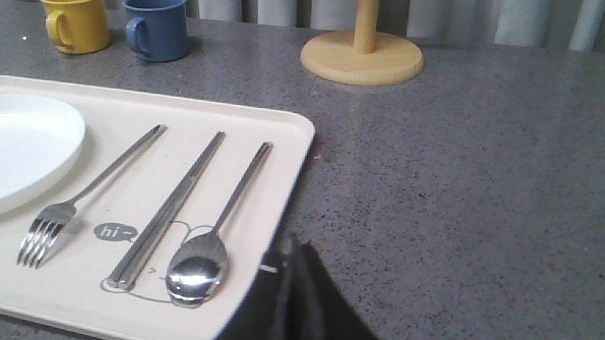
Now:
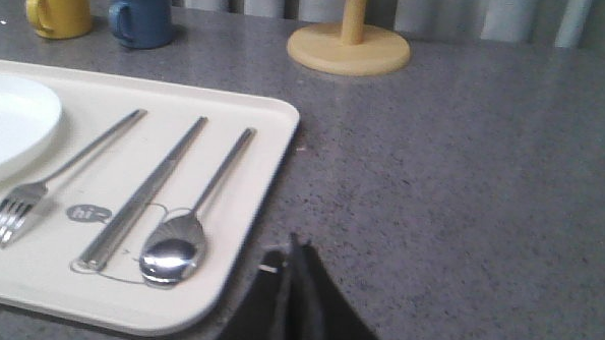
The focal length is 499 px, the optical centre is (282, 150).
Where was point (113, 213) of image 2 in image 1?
[138, 231]
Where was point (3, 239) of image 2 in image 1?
[37, 259]
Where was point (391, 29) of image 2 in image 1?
[404, 36]
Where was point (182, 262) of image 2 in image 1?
[206, 280]
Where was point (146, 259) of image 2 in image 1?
[172, 277]
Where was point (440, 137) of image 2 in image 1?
[455, 149]
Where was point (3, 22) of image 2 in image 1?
[24, 38]
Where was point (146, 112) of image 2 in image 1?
[166, 128]
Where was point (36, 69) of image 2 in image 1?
[58, 86]
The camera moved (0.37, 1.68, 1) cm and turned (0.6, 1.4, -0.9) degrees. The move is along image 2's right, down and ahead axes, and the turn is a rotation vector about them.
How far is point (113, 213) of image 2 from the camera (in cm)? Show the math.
In image 1: (138, 231)
Lens distortion: small
Without the rotation = (138, 231) rotated by (-0.6, -1.4, 0.9) degrees = (123, 235)
Shift in y = 235 - 213 = 22 px
Pixels from centre = 235 - 150 = 85 px
Depth = (focal length × move down - pixels from centre × move ahead) / shift = (499 × 1.68 - 85 × 1) / 22 = (838.32 - 85) / 22 = 753.32 / 22 = 34.2 cm
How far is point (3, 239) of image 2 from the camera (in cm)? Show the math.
In image 1: (37, 259)
Lens distortion: small
Without the rotation = (37, 259) rotated by (-0.6, -1.4, 0.9) degrees = (19, 262)
Shift in y = 262 - 239 = 23 px
Pixels from centre = 262 - 150 = 112 px
Depth = (focal length × move down - pixels from centre × move ahead) / shift = (499 × 1.68 - 112 × 1) / 23 = (838.32 - 112) / 23 = 726.32 / 23 = 31.6 cm
